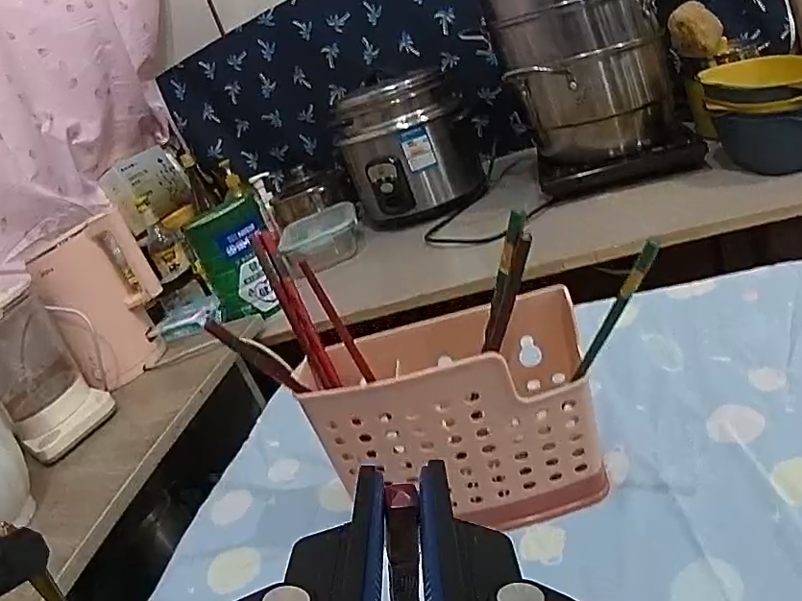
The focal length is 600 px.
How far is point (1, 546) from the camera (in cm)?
16.7
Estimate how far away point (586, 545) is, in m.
0.37
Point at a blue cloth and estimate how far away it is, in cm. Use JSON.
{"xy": [253, 101], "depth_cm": 130.8}
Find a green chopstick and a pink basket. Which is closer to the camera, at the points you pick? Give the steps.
Green chopstick: pixel (647, 252), depth ≈ 28.9 cm
Pink basket: pixel (508, 421), depth ≈ 37.0 cm
Comparison: 28.9 < 37.0
Answer: green chopstick
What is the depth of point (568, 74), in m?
0.80
